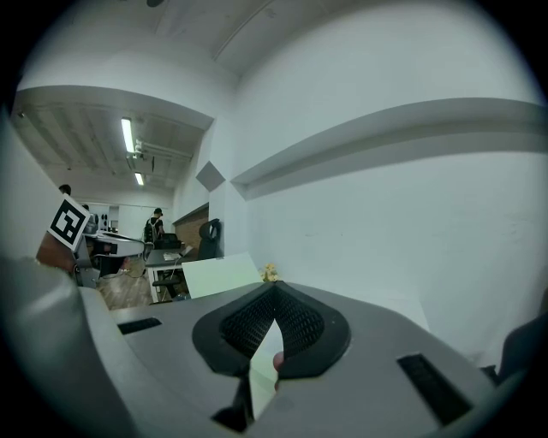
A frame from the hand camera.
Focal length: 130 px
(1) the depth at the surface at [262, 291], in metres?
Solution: 0.09 metres
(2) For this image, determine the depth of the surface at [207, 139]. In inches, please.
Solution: 40 inches
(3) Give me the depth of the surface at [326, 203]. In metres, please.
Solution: 0.61 metres
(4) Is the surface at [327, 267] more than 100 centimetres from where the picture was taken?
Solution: no
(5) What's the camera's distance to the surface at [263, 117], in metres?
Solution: 0.74 metres
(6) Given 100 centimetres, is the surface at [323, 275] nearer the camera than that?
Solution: yes
